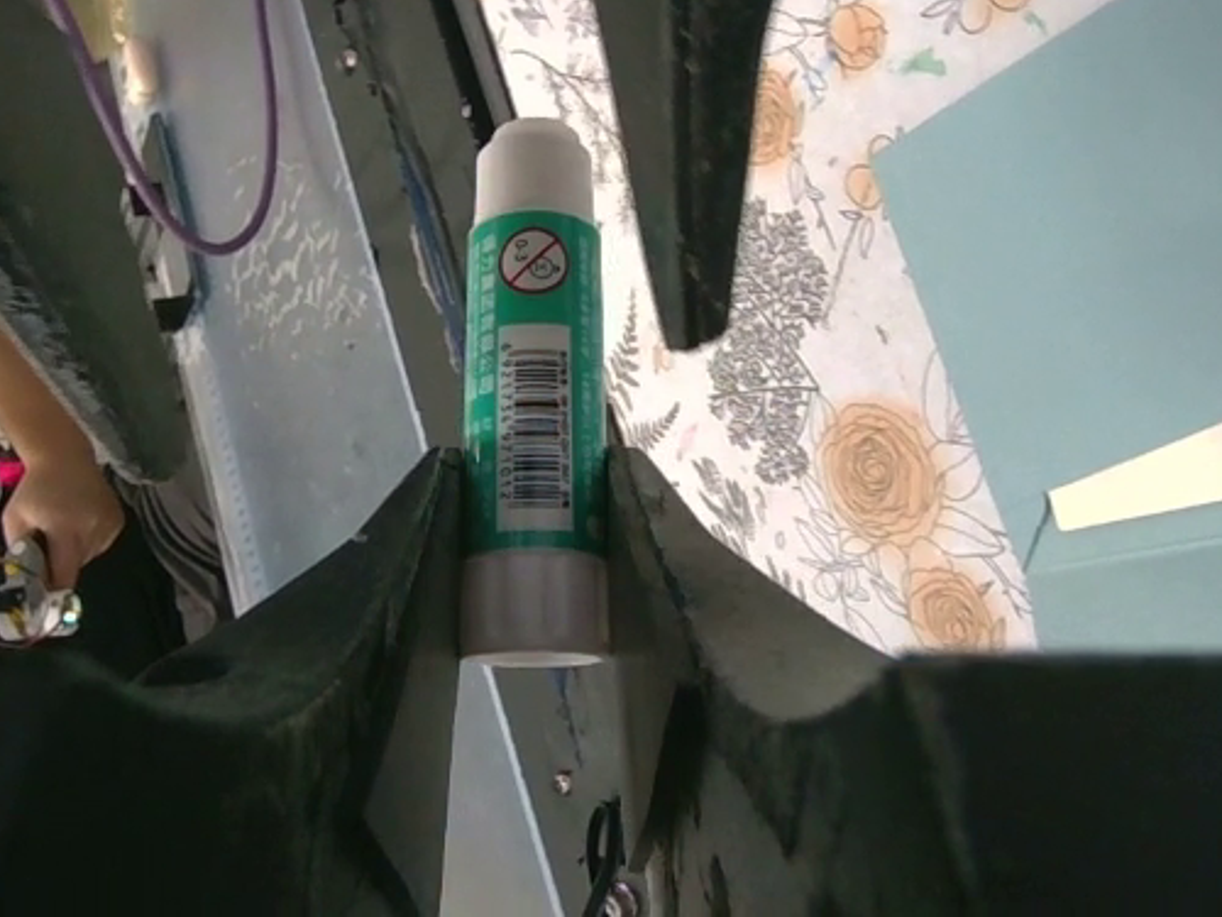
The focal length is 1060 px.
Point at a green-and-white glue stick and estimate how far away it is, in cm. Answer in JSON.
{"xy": [536, 304], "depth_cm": 14.4}
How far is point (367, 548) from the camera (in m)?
0.105
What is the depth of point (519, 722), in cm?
47.8
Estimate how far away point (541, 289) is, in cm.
14.5
